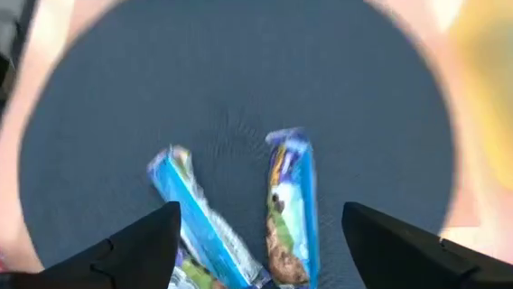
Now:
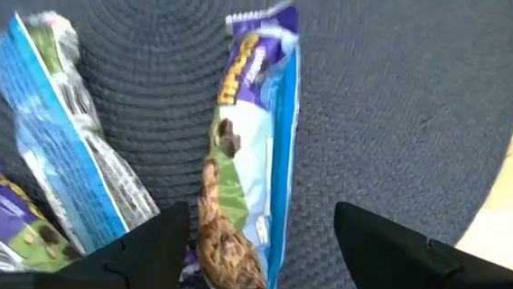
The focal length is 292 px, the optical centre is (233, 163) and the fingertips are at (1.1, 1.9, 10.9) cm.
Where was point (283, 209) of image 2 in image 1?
[315, 238]
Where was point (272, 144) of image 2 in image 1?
[302, 202]
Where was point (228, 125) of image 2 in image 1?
[277, 196]
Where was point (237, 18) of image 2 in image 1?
[272, 135]
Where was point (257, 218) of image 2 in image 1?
[299, 245]
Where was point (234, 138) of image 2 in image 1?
[281, 202]
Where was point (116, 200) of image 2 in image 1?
[224, 242]
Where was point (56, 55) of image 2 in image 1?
[186, 169]
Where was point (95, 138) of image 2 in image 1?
[210, 210]
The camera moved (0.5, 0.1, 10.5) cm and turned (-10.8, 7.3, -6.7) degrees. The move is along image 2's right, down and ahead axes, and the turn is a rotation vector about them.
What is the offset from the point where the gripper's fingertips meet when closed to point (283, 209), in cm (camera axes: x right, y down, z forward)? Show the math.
In image 1: (315, 238)
Lens distortion: small, but the shift is too small to rely on once the turn is undone
Estimated depth ~ 12.6 cm
Right of the camera = (x - centre x) * depth / focal length = (283 - 233) * 12.6 / 292 = 2.2 cm
Down from the camera = (y - centre y) * depth / focal length = (209 - 163) * 12.6 / 292 = 2.0 cm
From the fingertips = (right, down, depth) - fingertips = (2.2, 2.0, 12.6) - (1.1, 1.9, 10.9) = (1.1, 0.1, 1.7) cm
Would the fingertips close on that exact spot? no
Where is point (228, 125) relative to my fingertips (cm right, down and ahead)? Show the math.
In image 1: (277, 196)
Lens distortion: small, but the shift is too small to rely on once the turn is undone
Estimated depth ~ 10.9 cm
Right of the camera = (x - centre x) * depth / focal length = (228 - 233) * 10.9 / 292 = -0.2 cm
Down from the camera = (y - centre y) * depth / focal length = (125 - 163) * 10.9 / 292 = -1.4 cm
From the fingertips = (right, down, depth) - fingertips = (-0.2, -1.4, 10.9) - (1.1, 1.9, 10.9) = (-1.3, -3.3, 0.0) cm
Would the fingertips close on that exact spot? no
